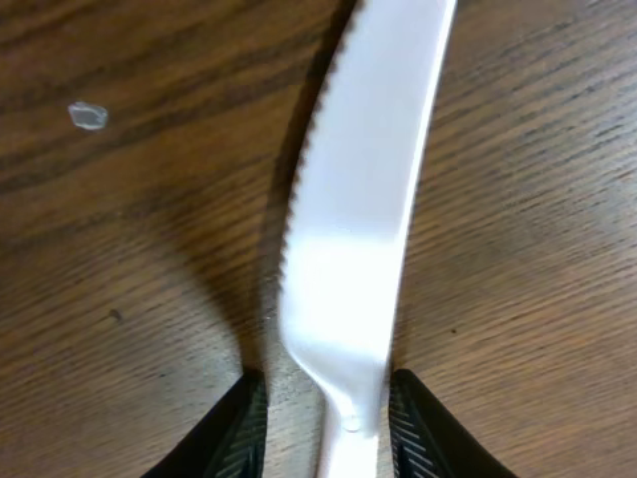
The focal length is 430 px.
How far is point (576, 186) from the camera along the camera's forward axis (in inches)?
3.02

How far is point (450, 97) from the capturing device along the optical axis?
68 millimetres

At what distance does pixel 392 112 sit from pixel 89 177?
0.167ft

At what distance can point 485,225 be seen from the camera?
0.261 feet

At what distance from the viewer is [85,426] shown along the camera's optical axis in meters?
0.102

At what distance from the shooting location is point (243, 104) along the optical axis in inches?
2.67

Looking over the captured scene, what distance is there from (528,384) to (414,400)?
42mm

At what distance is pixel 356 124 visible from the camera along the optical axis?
68mm

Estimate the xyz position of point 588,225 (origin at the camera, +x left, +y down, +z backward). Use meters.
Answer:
(-0.052, -0.003, -0.081)

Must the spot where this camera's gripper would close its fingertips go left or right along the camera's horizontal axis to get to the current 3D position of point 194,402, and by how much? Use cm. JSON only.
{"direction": "left", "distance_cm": 3.0}

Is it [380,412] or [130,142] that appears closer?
[130,142]

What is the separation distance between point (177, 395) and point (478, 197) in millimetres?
77

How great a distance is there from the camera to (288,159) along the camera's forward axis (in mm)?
72

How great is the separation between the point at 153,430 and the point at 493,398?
0.269 feet

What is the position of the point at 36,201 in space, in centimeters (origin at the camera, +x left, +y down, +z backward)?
(4.8, -0.6, -7.4)

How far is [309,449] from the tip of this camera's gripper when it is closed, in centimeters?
2.5

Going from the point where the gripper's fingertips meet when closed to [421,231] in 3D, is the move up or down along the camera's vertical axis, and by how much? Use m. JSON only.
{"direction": "up", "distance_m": 0.035}

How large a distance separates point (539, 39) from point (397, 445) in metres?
0.081

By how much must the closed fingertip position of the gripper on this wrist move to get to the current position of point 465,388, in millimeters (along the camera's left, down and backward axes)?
(-33, 1, -5)

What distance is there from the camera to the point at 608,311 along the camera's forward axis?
9.1 centimetres

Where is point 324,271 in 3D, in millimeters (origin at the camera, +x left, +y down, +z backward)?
(-1, 6, -79)

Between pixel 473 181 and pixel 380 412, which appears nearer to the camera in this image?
pixel 473 181

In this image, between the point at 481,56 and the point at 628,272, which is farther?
the point at 628,272

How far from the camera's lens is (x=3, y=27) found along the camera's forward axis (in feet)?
0.202

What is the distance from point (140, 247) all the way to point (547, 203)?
7.5 cm

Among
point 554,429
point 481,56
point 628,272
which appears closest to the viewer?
point 481,56

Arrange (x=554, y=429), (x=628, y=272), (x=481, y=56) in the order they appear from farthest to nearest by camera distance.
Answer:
(x=554, y=429)
(x=628, y=272)
(x=481, y=56)
